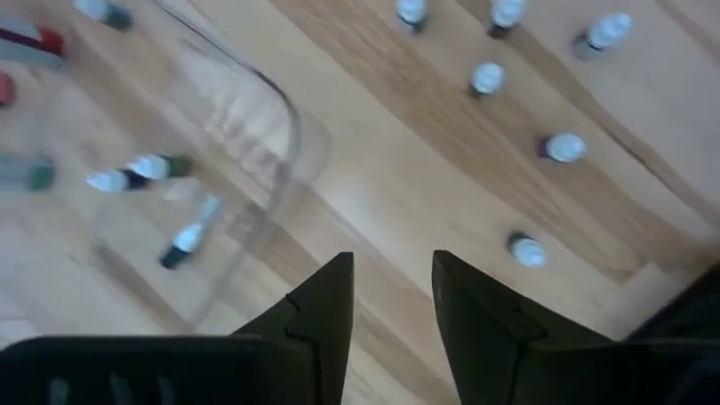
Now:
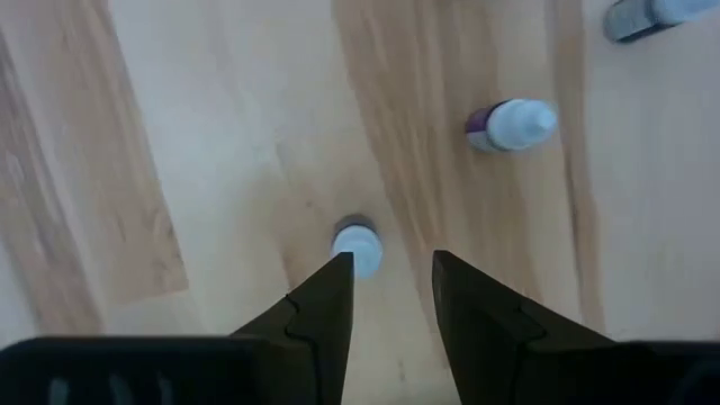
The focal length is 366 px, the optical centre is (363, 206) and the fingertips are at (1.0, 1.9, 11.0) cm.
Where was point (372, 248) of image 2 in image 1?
[538, 247]
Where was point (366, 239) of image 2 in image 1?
[531, 244]
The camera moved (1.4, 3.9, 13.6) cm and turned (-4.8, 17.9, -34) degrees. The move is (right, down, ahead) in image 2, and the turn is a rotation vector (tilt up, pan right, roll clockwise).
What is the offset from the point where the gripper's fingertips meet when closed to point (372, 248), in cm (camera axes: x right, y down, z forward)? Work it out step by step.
In image 1: (538, 247)
Lens distortion: too large to triangulate
Depth ≈ 14.3 cm
Right of the camera = (x - centre x) * depth / focal length = (372 - 363) * 14.3 / 366 = 0.4 cm
Down from the camera = (y - centre y) * depth / focal length = (248 - 206) * 14.3 / 366 = 1.6 cm
Offset = (right, down, depth) - fingertips = (0.4, 1.6, 14.3) - (1.0, 1.9, 11.0) = (-0.6, -0.3, 3.3) cm
Would the fingertips close on that exact spot? no
